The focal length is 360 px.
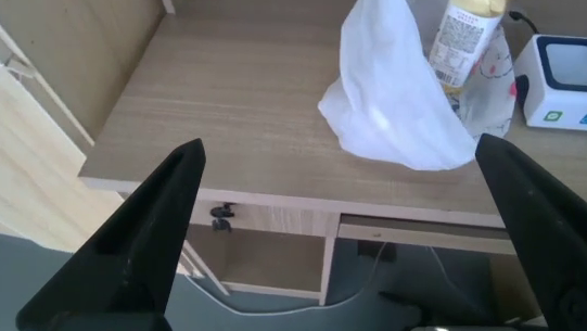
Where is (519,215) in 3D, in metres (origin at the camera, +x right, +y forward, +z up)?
(0.067, 0.103, -0.015)

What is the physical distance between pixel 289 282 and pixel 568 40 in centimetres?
77.5

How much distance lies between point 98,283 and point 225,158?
1.206ft

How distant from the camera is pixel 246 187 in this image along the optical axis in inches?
16.49

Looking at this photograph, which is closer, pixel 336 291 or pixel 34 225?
pixel 34 225

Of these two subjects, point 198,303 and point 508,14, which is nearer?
point 508,14

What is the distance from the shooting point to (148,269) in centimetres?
9.0

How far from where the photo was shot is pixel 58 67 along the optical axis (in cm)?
43.5

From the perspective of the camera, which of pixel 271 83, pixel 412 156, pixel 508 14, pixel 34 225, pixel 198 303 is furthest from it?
pixel 198 303

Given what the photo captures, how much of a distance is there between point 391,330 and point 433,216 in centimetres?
70.7

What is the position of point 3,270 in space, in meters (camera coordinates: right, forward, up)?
(-0.910, 1.153, -0.331)

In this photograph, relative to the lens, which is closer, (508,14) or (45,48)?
(45,48)

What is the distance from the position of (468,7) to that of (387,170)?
0.681 feet

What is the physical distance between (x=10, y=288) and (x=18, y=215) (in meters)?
0.473

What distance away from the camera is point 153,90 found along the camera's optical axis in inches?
19.98

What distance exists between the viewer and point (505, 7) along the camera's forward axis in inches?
15.33

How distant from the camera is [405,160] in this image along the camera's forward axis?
15.54 inches

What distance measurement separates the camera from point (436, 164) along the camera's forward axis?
15.06 inches

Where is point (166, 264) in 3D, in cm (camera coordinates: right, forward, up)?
(-3.5, 10.2, -2.8)

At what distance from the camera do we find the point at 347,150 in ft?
1.406

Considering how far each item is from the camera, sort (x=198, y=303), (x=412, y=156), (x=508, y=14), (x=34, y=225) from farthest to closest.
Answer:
1. (x=198, y=303)
2. (x=34, y=225)
3. (x=508, y=14)
4. (x=412, y=156)

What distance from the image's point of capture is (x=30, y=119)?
0.461 metres

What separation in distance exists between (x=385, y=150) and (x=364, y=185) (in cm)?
4.9
